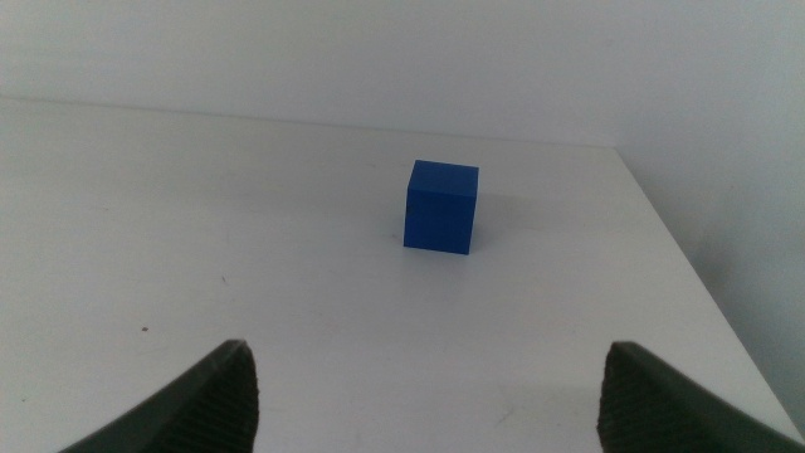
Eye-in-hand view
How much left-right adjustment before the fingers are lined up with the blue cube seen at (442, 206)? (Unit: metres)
right: 0.021
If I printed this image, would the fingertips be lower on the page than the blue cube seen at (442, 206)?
yes
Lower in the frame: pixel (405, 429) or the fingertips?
pixel (405, 429)
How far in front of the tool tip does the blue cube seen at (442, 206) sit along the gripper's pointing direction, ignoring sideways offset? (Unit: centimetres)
29.9
